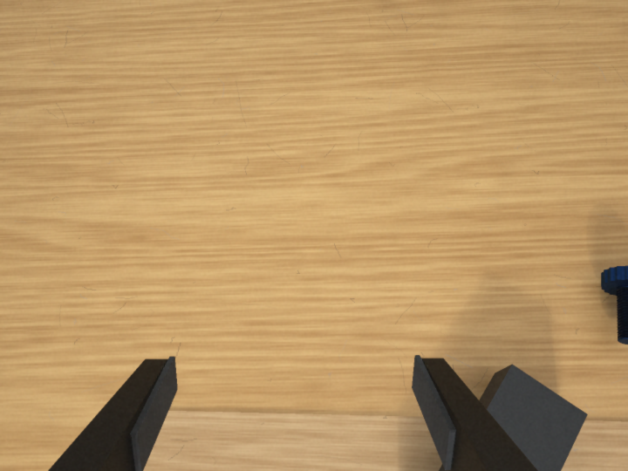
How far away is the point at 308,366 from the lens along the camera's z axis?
240mm

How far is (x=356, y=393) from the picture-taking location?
0.762 feet

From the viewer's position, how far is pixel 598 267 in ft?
0.843

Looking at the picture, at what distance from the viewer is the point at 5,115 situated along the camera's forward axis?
332mm

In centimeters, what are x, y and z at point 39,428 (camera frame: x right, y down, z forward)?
(-14.5, 10.2, 23.2)

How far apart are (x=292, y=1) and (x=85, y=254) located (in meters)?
0.265

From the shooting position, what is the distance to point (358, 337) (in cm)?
24.5

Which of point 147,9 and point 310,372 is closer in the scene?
point 310,372

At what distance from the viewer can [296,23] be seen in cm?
36.3

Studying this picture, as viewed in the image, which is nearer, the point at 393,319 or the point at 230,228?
the point at 393,319

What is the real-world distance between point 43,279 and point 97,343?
5.8 centimetres

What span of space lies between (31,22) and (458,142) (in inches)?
14.60

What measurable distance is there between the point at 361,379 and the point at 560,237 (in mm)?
148

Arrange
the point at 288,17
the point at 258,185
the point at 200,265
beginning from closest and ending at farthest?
1. the point at 200,265
2. the point at 258,185
3. the point at 288,17

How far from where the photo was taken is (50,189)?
11.81 inches

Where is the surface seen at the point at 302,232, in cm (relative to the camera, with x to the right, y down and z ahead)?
(-0.7, -0.2, 27.6)

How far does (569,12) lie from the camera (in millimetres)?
353
